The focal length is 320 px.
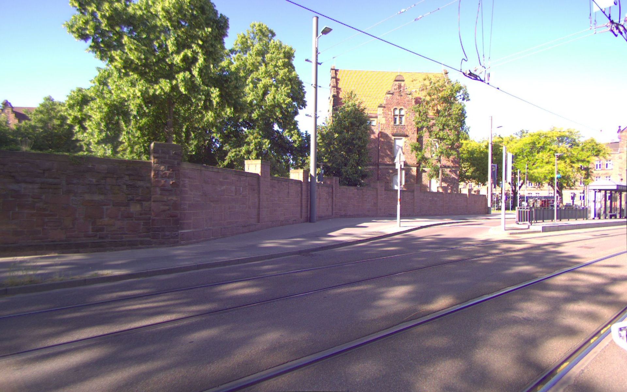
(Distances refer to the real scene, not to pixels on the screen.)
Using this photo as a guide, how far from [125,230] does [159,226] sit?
2.64ft

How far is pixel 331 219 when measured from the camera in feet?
60.3

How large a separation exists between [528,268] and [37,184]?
11.4 metres

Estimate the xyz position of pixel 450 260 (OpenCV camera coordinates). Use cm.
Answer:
(341, 151, 815)

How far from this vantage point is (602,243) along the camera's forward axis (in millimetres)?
11638

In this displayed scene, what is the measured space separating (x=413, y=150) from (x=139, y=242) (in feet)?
118

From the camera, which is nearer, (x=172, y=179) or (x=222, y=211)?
(x=172, y=179)

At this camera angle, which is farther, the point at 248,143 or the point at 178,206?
the point at 248,143

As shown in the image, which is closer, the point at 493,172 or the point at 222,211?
the point at 222,211

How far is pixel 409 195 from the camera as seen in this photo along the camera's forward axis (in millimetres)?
27247

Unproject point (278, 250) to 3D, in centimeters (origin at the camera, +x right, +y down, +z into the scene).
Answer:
(-101, 134, 866)

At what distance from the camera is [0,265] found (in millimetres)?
6244

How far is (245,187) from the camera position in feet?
40.0

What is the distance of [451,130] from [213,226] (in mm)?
33113

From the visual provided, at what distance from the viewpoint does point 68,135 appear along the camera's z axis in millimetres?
59598

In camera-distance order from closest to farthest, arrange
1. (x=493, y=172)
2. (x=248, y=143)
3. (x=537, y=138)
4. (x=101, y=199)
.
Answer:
(x=101, y=199)
(x=248, y=143)
(x=493, y=172)
(x=537, y=138)

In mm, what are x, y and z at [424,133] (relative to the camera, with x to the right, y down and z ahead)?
(14933, -8617, 44276)

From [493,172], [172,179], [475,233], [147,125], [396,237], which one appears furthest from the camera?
[493,172]

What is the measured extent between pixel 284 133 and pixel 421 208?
17.2 metres

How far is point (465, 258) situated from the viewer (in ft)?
27.9

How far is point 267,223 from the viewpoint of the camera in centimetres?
1366

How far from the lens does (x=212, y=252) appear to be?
7.97 metres

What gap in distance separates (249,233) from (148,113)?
10312 mm
